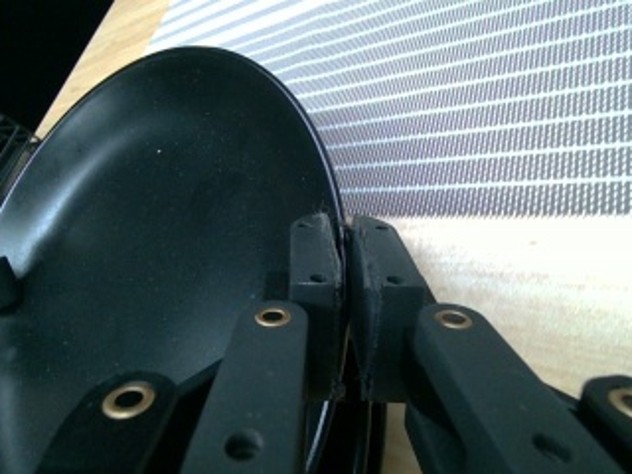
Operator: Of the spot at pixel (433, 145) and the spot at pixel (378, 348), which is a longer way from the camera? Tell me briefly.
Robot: I'd go with the spot at pixel (433, 145).
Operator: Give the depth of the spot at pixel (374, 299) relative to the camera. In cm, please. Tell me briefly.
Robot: 7.7 cm from the camera.
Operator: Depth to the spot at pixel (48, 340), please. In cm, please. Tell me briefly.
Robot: Around 20.5 cm.
